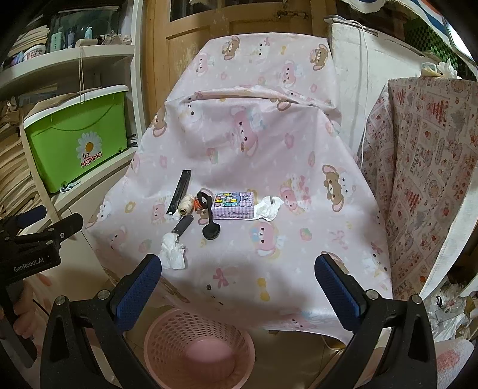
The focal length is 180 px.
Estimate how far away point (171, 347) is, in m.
0.357
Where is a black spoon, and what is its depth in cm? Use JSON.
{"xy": [211, 230], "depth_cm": 28.9}
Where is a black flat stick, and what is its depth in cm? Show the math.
Position in the image: (179, 196)
Endpoints: (171, 215), (189, 169)
Size in the image = √((189 − 171)² + (215 − 169)²) = 49 px
Physical size ≈ 10.0 cm
Distance from the camera = focal length × physical size ÷ size in the image = 180 × 10.0 ÷ 49 = 36.7 cm
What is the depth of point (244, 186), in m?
0.361
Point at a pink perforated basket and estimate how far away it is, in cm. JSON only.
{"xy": [199, 349], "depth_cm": 43.3}
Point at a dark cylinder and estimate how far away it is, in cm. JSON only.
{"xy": [184, 224], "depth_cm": 29.9}
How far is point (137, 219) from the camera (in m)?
0.320
